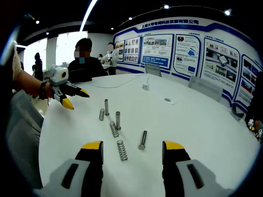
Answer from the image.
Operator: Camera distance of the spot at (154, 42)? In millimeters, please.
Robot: 2176mm
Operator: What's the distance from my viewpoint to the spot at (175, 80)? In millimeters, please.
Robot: 2053mm
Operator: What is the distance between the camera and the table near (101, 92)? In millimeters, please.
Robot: 464mm
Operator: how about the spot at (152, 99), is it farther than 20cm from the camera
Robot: yes
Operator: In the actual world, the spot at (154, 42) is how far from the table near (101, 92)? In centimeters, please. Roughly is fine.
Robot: 260cm
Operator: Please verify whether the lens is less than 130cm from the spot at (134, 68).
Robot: no
